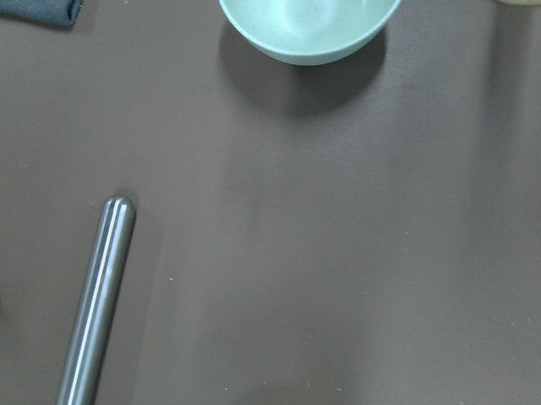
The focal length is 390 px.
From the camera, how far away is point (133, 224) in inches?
12.76

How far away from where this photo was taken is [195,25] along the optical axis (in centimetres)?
33.4

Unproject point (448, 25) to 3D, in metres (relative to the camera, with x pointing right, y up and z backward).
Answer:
(0.138, 0.137, -0.304)

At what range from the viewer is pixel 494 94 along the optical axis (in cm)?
29.4

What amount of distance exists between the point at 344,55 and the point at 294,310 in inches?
7.49

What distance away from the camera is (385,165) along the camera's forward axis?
300mm

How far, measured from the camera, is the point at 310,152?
1.013ft

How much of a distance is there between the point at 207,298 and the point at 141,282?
0.06 m

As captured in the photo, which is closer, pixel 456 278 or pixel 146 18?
pixel 456 278

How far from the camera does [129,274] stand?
320 mm

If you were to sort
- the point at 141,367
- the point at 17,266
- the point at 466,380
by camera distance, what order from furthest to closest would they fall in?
the point at 17,266 → the point at 141,367 → the point at 466,380

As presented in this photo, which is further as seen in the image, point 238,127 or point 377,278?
point 238,127

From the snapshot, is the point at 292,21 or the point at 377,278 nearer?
the point at 377,278

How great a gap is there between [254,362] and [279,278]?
0.219 ft

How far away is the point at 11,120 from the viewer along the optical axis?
349mm

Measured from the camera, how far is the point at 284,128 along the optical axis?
31.4 cm

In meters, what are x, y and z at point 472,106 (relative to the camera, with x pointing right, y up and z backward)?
(0.152, 0.072, -0.295)

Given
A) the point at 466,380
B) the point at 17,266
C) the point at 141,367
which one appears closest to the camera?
the point at 466,380

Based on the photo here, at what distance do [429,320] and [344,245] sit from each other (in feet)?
0.26

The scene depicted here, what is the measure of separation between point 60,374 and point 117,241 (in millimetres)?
121

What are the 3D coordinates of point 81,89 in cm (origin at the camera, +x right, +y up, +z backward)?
(-16.7, 9.8, -34.3)

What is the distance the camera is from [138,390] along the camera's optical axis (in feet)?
1.01

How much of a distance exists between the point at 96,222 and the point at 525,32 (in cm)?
37.1
